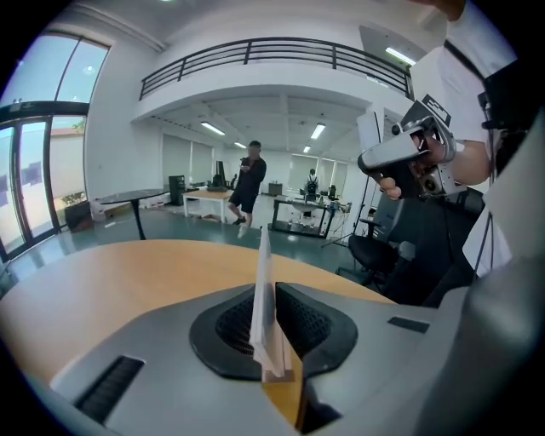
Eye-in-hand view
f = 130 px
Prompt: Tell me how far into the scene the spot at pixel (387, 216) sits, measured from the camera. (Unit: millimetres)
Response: 1298 millimetres

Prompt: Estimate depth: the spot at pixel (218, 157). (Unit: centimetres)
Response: 566.5 centimetres

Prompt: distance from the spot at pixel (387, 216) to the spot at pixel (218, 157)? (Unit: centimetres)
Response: 670.1 centimetres

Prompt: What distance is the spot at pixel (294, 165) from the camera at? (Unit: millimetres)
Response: 5733 millimetres

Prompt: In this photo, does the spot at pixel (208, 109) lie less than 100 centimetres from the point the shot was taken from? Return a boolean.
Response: false

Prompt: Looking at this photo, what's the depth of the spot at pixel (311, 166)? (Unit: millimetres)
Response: 5527 millimetres

